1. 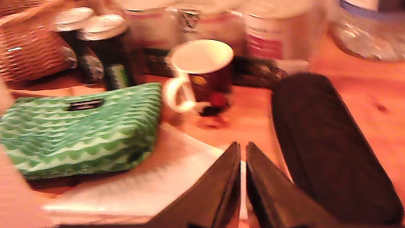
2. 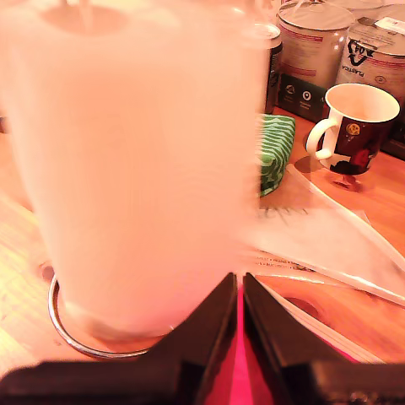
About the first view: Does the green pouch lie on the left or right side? left
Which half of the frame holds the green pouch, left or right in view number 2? right
